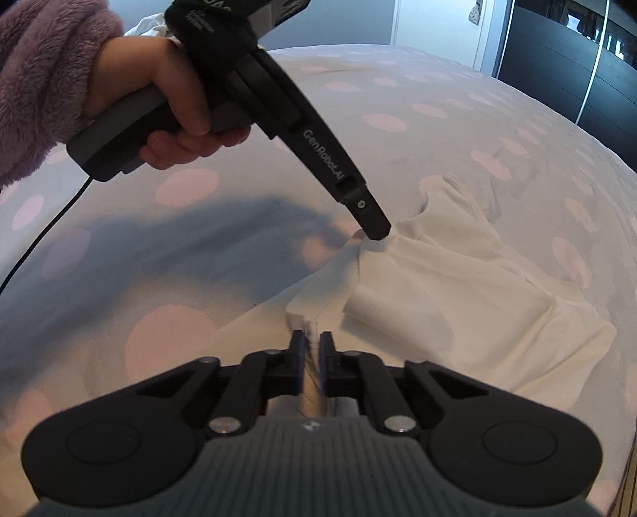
**Question:** Is the point at (226, 92) or is the point at (544, 108) the farther one from the camera?
**Answer:** The point at (544, 108)

**Question:** Work out whether the point at (412, 296) or the point at (99, 245) is the more distant one.
**Answer:** The point at (99, 245)

**Question:** So how far away from us is the point at (319, 50) in this picture? Report lengths in cm.
**Answer:** 85.7 cm

**Question:** What distance is the point at (335, 13) from the camera at? Report lengths in cm.
**Answer:** 158.8 cm

